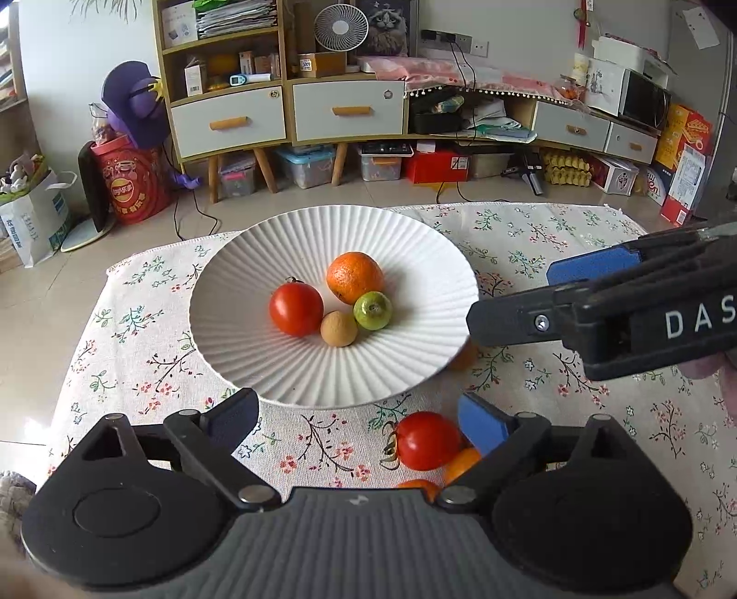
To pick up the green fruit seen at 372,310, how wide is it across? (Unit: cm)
2.6

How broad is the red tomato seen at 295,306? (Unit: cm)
3.9

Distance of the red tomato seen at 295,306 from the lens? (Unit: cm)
23.0

